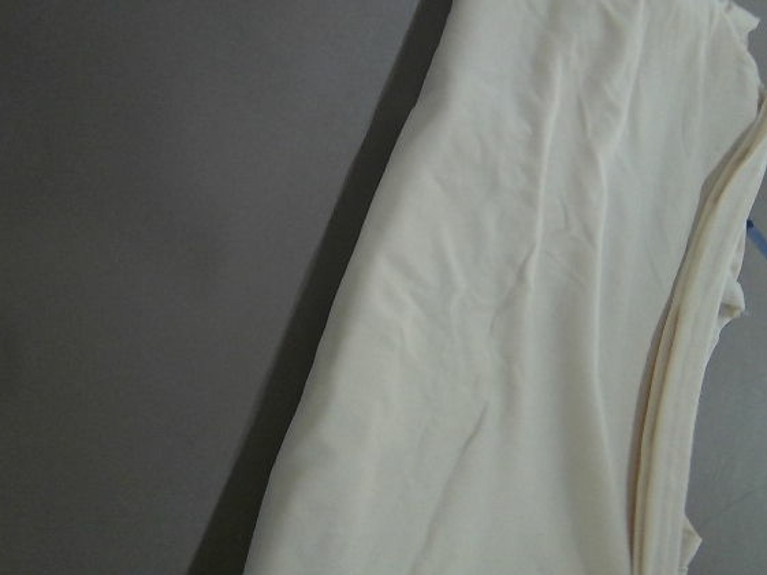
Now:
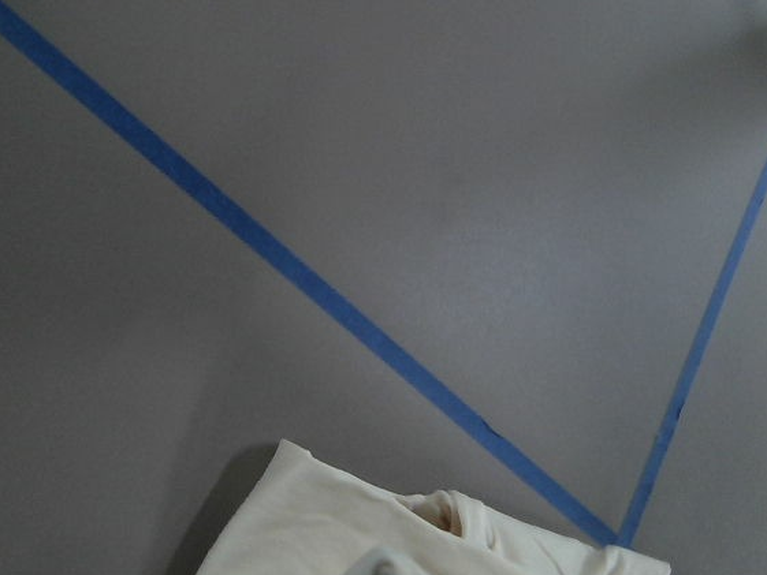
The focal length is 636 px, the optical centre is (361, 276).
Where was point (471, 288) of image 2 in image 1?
out of view
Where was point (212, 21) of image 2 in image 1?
out of view
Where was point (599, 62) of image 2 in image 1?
out of view
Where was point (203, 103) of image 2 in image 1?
out of view
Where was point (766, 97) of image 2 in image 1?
out of view
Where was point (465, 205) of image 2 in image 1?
out of view
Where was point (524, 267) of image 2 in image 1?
out of view
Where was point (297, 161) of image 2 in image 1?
out of view
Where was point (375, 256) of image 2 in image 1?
out of view
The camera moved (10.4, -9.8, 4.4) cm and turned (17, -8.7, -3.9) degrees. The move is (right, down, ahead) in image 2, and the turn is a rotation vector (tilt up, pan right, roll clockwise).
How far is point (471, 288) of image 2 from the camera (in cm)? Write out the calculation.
Match in image 1: out of view, so can't triangulate
Depth ~ 29.9 cm
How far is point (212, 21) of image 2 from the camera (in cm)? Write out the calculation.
Match in image 1: out of view, so can't triangulate
Depth ~ 26.5 cm
